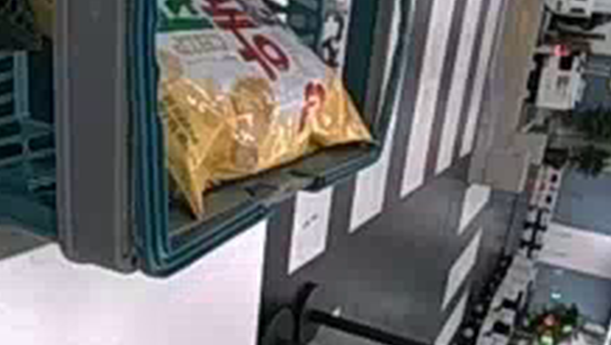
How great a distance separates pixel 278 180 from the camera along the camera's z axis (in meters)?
0.36

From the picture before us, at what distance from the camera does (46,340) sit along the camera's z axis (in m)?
0.41

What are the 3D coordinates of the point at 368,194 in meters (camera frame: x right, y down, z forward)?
(0.358, 0.136, 3.551)

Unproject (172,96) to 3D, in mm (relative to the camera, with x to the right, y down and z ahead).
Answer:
(-62, -35, 284)

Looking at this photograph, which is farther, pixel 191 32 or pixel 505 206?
pixel 505 206

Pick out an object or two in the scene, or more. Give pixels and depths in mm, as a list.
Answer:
- crate [96,79]: 219 mm
- yellow bag [250,96]: 325 mm

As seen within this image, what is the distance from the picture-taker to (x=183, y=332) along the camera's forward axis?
571mm

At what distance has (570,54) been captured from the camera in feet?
28.18

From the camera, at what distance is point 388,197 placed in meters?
3.93

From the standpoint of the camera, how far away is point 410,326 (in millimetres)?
5639

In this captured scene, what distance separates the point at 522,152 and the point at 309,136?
21.276 ft

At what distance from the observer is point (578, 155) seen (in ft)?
44.67

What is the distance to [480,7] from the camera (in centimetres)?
516.4

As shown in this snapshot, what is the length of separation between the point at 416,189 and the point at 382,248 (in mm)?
684

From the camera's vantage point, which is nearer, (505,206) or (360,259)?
(360,259)

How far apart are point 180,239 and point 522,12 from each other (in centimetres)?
711.4

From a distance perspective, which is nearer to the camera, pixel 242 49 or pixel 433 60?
pixel 242 49

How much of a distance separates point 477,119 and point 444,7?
2.30 m
